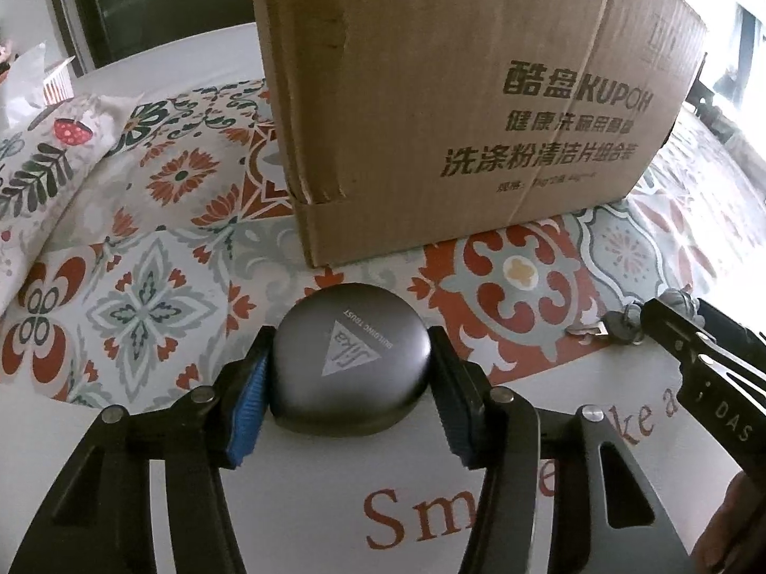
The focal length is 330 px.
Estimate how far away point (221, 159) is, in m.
0.198
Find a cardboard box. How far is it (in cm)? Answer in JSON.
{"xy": [460, 77], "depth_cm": 7.9}
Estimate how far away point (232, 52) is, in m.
0.340
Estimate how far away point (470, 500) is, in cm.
8.7
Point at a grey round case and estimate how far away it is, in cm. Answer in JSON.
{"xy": [349, 361], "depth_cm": 9.4}
